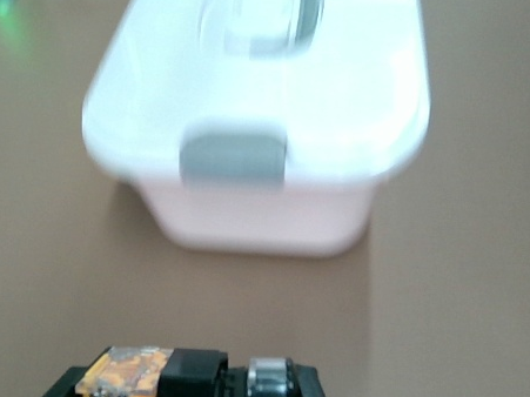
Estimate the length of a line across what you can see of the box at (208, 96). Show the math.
Actual size ~ 24.1 cm
Edge pixels: (86, 96), (428, 96)
Size in the image = 428 - 86 = 342 px
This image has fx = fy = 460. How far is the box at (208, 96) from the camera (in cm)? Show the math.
Distance from the camera = focal length * actual size / size in the image = 460 * 24.1 / 342 = 32.4 cm
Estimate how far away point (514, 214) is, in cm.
40.2
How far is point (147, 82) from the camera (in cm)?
34.0
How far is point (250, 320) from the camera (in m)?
0.379
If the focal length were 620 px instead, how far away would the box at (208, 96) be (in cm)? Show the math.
Distance from the camera = focal length * actual size / size in the image = 620 * 24.1 / 342 = 43.7 cm
